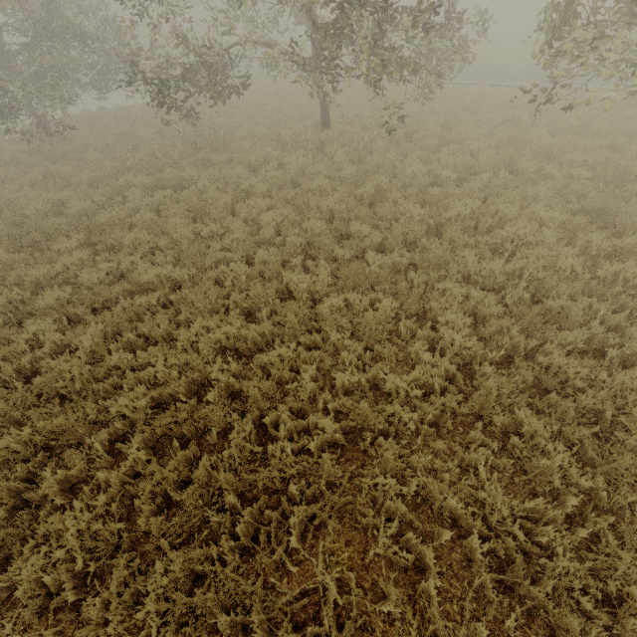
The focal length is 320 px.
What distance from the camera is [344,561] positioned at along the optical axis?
335cm

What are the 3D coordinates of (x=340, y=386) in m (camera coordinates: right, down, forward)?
(0.33, 1.00, 4.69)

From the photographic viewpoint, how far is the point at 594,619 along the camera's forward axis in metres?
2.88

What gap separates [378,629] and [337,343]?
3.39 meters

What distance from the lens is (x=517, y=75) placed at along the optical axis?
739 inches

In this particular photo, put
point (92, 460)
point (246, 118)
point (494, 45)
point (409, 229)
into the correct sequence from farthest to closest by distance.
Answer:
point (494, 45)
point (246, 118)
point (409, 229)
point (92, 460)

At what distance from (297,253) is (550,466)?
579cm

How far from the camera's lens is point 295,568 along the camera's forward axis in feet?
10.5

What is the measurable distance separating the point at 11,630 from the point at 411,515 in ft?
13.0

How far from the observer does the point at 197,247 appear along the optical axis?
23.4 feet

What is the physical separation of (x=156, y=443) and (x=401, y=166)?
33.2 ft

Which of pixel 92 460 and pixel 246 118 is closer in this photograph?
pixel 92 460

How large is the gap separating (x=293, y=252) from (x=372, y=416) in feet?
14.4

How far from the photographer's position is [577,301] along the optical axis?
550 cm

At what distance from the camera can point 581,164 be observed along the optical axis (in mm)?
8992

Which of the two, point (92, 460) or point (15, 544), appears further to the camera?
point (92, 460)

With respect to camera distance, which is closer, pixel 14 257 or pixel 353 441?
pixel 353 441

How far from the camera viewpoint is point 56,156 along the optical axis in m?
15.1

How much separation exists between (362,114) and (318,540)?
1769 centimetres

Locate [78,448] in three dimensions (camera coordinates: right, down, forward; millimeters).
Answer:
(-3449, 1864, 4570)

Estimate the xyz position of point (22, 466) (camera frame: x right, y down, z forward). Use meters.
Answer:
(-3.85, 1.92, 4.14)

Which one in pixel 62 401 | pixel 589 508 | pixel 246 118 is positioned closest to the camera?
pixel 589 508

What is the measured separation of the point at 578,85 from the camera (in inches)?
630
